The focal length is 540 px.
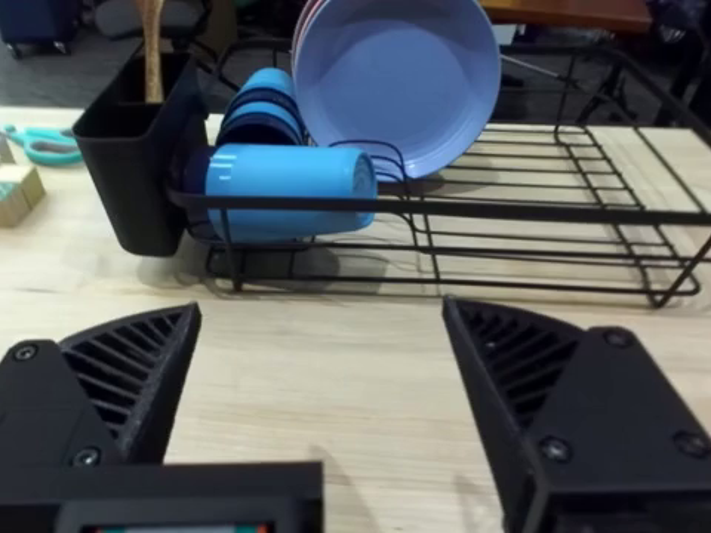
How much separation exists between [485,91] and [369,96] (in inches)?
3.95

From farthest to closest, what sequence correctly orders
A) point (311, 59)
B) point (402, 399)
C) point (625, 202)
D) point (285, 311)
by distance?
1. point (625, 202)
2. point (311, 59)
3. point (285, 311)
4. point (402, 399)

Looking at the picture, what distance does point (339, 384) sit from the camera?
348mm

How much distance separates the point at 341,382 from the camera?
0.349 m

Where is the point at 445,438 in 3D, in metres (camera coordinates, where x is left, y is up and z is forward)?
(-0.052, -0.101, 0.323)

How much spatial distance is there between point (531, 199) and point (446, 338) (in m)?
0.202

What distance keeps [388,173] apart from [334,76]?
0.100 metres

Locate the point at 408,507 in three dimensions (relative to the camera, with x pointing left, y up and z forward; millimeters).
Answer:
(-27, -127, 291)

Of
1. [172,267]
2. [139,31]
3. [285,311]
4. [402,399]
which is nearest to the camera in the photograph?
[402,399]

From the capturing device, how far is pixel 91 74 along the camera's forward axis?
9.955 ft

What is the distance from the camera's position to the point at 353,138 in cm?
50.0

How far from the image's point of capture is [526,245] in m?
0.471

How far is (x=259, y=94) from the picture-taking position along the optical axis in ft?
1.514

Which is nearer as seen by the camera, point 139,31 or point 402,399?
point 402,399

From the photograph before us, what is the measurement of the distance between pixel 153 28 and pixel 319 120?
15.7cm

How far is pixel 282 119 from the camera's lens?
0.438m

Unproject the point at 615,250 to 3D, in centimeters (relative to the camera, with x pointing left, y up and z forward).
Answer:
(-21.5, 1.3, 46.8)

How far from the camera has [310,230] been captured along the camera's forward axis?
369mm

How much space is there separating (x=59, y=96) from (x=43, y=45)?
0.893 m

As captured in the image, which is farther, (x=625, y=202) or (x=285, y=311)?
(x=625, y=202)

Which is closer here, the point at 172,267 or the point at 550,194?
the point at 172,267

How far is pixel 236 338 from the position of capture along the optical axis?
0.372m

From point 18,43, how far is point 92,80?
82.9 cm
